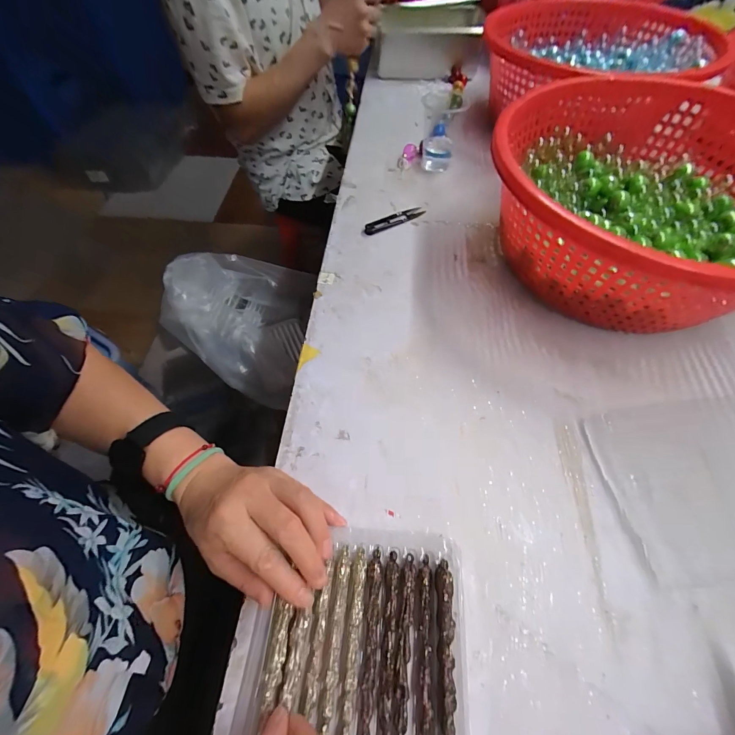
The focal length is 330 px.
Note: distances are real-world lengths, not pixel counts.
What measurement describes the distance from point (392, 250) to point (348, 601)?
15.91 inches

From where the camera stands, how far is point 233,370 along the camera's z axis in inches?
27.69

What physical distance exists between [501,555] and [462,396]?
14.6 cm

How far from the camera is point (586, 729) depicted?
21.7 centimetres

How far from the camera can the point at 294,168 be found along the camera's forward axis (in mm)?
798

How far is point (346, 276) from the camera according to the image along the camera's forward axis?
436mm

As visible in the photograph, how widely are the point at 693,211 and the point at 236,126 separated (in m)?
0.80

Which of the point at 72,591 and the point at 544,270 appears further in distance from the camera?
the point at 544,270

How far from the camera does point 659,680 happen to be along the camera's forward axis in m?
0.23

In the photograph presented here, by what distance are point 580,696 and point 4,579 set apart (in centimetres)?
35.0

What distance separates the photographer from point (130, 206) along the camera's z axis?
165.3 centimetres

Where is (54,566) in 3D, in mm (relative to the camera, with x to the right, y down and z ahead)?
(-168, 107, 175)

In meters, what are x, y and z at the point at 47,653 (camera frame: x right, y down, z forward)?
(-0.151, 0.135, 0.154)

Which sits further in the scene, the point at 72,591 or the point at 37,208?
the point at 37,208

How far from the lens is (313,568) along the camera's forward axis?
235 mm

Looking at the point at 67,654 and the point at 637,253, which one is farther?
the point at 637,253

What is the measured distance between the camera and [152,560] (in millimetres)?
280

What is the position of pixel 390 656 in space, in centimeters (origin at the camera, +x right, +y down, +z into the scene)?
(1.7, 20.4, 23.0)

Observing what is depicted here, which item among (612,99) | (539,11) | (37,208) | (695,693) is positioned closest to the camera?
(695,693)

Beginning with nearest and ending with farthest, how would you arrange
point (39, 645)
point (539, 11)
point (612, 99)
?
point (39, 645), point (612, 99), point (539, 11)

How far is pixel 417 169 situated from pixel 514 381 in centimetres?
42.2

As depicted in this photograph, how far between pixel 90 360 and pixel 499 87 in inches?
28.40

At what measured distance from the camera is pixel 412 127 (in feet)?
2.09
